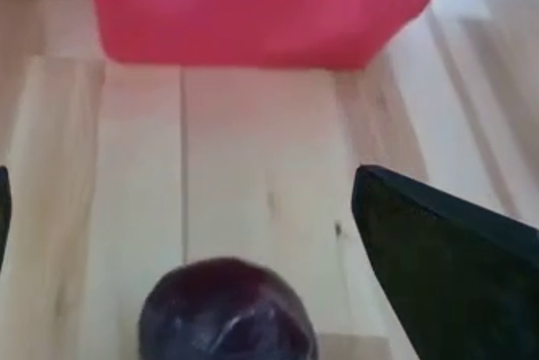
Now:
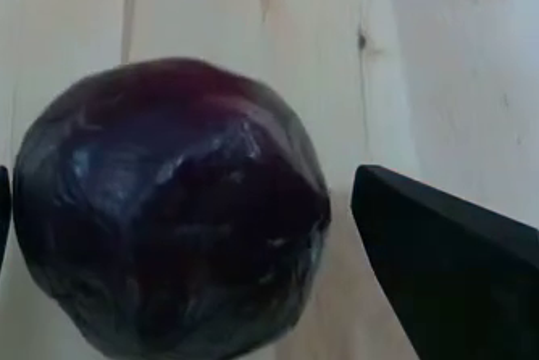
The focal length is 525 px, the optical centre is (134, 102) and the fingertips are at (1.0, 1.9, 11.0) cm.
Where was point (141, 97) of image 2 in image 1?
[208, 287]
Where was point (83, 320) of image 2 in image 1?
out of view
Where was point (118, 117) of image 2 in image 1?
[198, 295]
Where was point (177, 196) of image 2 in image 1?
[235, 342]
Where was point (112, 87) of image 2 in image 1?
[191, 277]
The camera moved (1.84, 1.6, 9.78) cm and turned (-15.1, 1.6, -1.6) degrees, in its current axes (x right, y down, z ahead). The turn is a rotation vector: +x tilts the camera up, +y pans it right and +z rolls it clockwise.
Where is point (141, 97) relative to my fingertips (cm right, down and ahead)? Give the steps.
Match in image 1: (208, 287)
Lens distortion: small
With the camera's turn undone = (208, 287) rotated by (15.1, -1.6, 1.6) degrees = (186, 143)
Disparity in y = 143 − 97 = 46 px
Pixels from centre = 143 − 102 = 41 px
Depth = (focal length × move down − pixels from centre × move ahead) ÷ disparity = (525 × 1.6 − 41 × 9.78) ÷ 46 = (840 − 400.98) ÷ 46 = 439.02 ÷ 46 = 9.5 cm
Right of the camera = (x − centre x) × depth ÷ focal length = (141 − 134) × 9.5 ÷ 525 = 0.1 cm
Down from the camera = (y − centre y) × depth ÷ focal length = (97 − 102) × 9.5 ÷ 525 = -0.1 cm
Offset = (right, down, depth) − fingertips = (0.1, -0.1, 9.5) − (1.0, 1.9, 11.0) = (-0.9, -2.0, -1.5) cm
Is that point where the fingertips would close? no
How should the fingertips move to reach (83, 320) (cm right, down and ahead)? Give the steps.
Match in image 1: out of view, so can't triangulate
Depth ≈ 9.3 cm
Right of the camera = (x − centre x) × depth ÷ focal length = (83 − 134) × 9.3 ÷ 525 = -0.9 cm
Down from the camera = (y − centre y) × depth ÷ focal length = (320 − 102) × 9.3 ÷ 525 = 3.9 cm
Offset = (right, down, depth) − fingertips = (-0.9, 3.9, 9.3) − (1.0, 1.9, 11.0) = (-1.9, 2.0, -1.7) cm
Is that point where the fingertips would close? maybe
